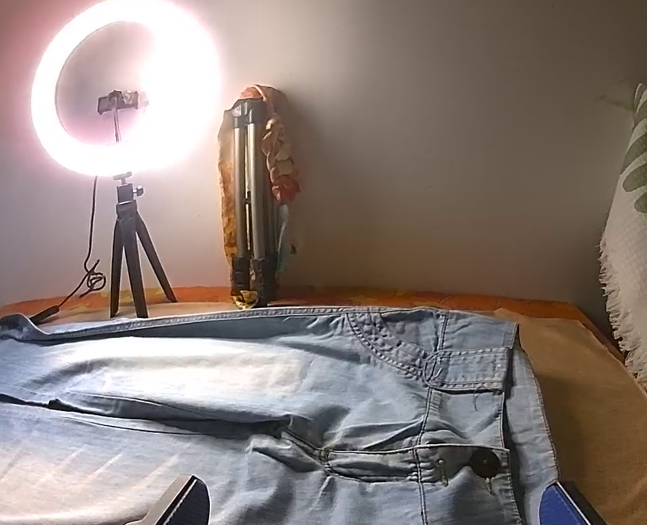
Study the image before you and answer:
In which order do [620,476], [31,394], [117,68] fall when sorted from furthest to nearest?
1. [117,68]
2. [31,394]
3. [620,476]

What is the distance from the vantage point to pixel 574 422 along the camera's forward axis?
32.2 cm

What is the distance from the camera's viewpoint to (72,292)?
27.47 inches

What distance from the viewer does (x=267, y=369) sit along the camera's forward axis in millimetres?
413

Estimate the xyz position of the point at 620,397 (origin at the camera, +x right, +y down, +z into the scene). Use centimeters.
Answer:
(32.3, 13.2, 35.2)

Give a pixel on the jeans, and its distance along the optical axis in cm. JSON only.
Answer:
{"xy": [301, 465], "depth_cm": 28.9}

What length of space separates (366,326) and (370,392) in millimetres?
104

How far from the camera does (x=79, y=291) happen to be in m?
0.700

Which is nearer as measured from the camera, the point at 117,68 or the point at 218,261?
the point at 117,68

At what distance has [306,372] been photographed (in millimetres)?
402

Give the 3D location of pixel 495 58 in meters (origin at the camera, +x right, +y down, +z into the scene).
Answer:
(0.243, -0.325, 0.545)

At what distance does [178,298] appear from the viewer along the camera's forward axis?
70.0 centimetres

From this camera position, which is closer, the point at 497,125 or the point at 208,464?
the point at 208,464

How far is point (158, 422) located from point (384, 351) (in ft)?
0.774

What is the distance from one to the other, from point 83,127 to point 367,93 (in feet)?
1.302

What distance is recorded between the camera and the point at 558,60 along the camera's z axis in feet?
1.738

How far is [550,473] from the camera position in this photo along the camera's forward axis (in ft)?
0.770

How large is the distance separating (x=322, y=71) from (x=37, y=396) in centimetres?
55.9
